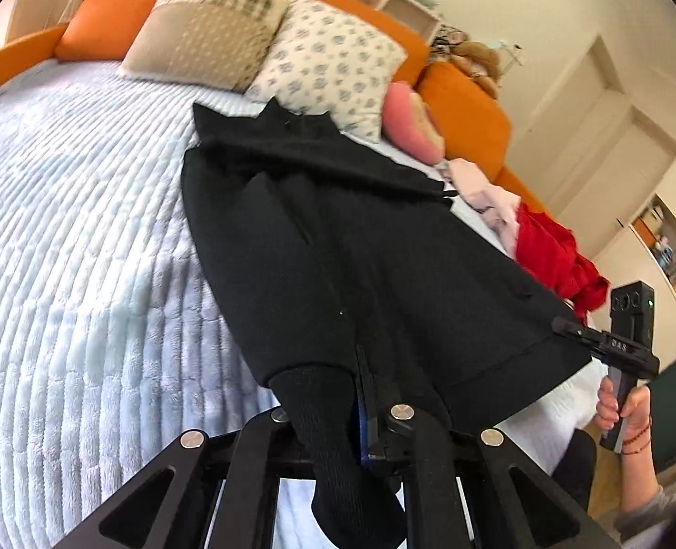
[request] Which is at a greater distance from the camera, the point at [447, 102] or the point at [269, 121]? Tell me briefly.
[reply] It would be the point at [447, 102].
[request] Which has more distance from the camera: the point at [289, 520] or the point at [157, 299]? Tell me briefly.
[reply] The more distant is the point at [157, 299].
[request] How far back from the lens is the point at [525, 109]? Tell me briefly.
[reply] Roughly 133.4 centimeters.
